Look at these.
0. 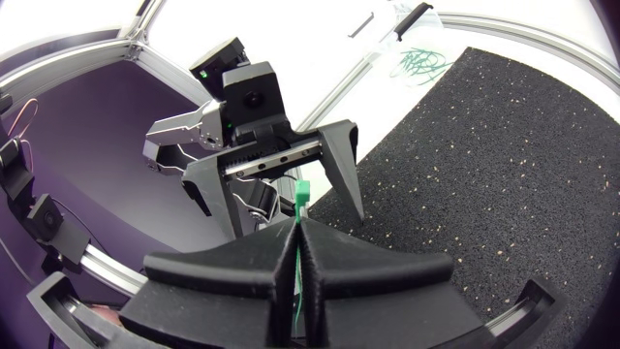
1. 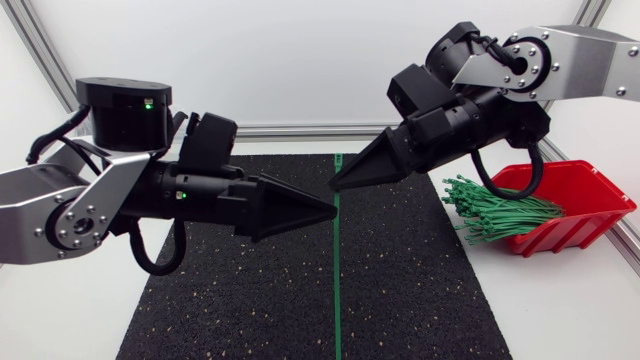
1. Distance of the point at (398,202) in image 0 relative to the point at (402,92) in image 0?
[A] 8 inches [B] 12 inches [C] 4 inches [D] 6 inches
[B]
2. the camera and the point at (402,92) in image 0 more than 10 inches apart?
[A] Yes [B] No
[A]
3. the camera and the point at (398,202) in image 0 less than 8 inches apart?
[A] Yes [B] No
[B]
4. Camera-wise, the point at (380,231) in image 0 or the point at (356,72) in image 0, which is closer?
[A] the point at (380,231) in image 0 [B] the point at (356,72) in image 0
[A]
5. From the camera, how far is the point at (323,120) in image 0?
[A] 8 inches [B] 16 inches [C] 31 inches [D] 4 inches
[C]
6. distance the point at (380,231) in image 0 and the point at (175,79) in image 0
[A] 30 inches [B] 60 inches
[A]
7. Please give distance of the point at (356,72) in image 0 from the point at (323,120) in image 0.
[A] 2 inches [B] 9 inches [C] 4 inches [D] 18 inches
[B]
